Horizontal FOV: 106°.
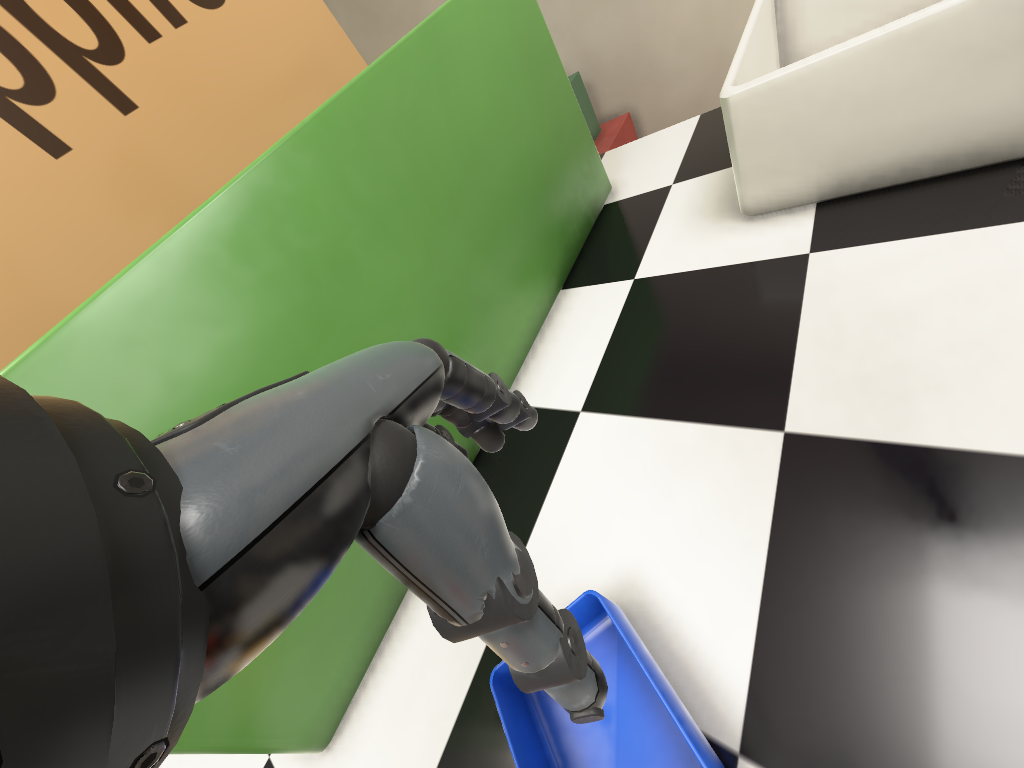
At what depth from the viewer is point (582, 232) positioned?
0.696 meters

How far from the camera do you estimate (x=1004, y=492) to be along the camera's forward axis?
248mm

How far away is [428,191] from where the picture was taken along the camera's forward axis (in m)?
0.449

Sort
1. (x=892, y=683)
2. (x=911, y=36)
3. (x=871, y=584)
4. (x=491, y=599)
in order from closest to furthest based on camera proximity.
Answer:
1. (x=491, y=599)
2. (x=892, y=683)
3. (x=871, y=584)
4. (x=911, y=36)

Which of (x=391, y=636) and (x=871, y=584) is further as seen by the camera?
(x=391, y=636)

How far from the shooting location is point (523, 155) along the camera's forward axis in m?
0.570

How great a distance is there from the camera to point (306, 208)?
0.352 metres

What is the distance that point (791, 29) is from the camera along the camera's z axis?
1.970ft

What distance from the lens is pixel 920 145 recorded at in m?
0.390

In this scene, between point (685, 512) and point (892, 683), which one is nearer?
point (892, 683)

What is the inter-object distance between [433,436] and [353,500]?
0.084 ft

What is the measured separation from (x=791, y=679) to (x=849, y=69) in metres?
0.520

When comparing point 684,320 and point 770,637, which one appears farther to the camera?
point 684,320

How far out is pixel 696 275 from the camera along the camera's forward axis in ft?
1.671

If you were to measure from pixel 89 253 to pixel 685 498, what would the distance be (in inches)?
22.82

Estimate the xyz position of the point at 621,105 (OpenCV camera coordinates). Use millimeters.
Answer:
(432, -1099, 1532)

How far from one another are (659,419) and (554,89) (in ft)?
1.821

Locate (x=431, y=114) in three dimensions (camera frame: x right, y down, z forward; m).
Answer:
(-0.093, -0.311, 0.448)

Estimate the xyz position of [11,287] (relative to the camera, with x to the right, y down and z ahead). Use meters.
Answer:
(-0.409, -0.079, 0.317)

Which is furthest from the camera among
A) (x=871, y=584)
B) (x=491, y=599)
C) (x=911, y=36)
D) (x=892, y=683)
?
(x=911, y=36)

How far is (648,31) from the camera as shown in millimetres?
1315

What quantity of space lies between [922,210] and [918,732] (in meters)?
0.453

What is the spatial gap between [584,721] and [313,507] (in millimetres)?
119
